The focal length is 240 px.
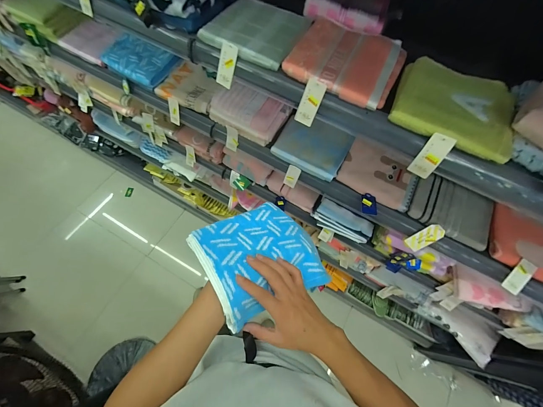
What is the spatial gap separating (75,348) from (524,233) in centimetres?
198.2

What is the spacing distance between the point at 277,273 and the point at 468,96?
1.463 ft

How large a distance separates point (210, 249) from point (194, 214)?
1368 millimetres

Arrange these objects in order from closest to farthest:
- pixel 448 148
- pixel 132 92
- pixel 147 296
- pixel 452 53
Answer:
pixel 448 148, pixel 452 53, pixel 132 92, pixel 147 296

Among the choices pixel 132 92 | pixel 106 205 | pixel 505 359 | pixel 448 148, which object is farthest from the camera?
pixel 106 205

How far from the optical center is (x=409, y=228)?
0.610 m

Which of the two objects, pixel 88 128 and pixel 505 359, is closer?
pixel 505 359

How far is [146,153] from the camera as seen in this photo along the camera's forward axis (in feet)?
4.167

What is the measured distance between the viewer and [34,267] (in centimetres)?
152.0

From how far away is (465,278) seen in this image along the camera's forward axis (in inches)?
26.34

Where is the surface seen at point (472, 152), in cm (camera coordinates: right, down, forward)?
(31.6, -8.1, 37.3)

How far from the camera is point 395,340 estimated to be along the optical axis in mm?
1401

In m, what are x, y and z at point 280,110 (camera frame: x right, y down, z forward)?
(0.024, -0.251, 0.643)

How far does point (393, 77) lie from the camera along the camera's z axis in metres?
0.423

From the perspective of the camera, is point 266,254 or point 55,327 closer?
point 266,254

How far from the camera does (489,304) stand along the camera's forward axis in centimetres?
67.4

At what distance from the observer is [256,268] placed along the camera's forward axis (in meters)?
0.360

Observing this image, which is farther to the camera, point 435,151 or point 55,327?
point 55,327

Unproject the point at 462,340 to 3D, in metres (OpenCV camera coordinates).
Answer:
(0.751, 0.540, 0.934)

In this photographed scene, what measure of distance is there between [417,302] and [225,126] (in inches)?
40.91

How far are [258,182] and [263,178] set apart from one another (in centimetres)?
3.1

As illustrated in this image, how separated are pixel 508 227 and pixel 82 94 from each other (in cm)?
154.9

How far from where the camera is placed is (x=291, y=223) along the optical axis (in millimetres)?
461
